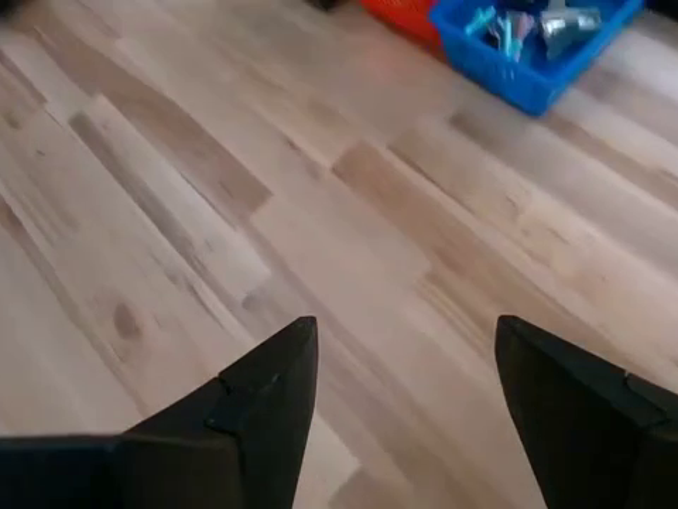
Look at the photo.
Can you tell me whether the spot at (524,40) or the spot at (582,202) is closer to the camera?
spot at (582,202)
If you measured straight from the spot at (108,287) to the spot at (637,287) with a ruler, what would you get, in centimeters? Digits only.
39.3
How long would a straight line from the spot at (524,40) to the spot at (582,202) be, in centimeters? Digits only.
15.0
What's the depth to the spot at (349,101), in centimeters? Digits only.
39.3
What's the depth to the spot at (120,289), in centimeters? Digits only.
37.9
